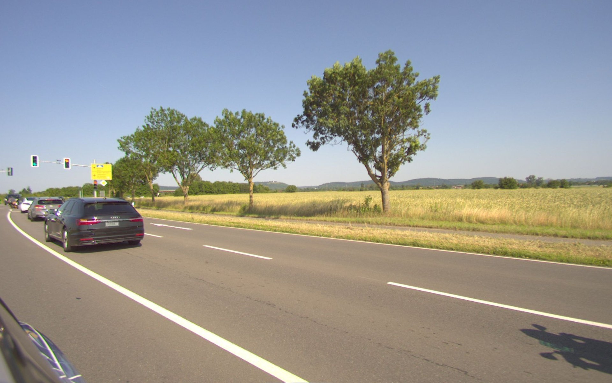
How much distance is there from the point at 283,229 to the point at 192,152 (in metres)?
26.1

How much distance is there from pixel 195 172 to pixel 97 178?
13.3m

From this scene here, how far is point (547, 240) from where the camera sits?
10529 mm

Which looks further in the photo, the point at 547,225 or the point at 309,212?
the point at 309,212

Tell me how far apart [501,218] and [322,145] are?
415 inches

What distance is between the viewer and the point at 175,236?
39.6 feet

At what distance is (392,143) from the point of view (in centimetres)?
1894

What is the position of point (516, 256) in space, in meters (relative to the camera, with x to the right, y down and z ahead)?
(5.12, 1.52, 7.57)

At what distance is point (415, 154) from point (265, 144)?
14.7 m

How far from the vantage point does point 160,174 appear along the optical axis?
177 feet

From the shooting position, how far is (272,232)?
13.1m

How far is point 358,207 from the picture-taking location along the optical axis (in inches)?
906

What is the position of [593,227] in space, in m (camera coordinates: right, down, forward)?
(12.15, 1.48, 13.23)

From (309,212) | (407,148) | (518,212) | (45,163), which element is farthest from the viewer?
(45,163)

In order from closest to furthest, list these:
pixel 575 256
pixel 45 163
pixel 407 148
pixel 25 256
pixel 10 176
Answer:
pixel 575 256 < pixel 25 256 < pixel 407 148 < pixel 45 163 < pixel 10 176

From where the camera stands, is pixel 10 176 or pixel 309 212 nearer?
pixel 309 212

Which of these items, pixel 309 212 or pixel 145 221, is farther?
pixel 309 212

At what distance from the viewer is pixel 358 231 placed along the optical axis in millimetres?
13877

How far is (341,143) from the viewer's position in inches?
866

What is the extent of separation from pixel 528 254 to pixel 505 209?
9393mm

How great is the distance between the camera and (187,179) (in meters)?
41.8

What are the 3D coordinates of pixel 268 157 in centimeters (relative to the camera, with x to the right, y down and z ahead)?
(-315, -312, 3090)

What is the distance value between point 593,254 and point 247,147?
23.0 m
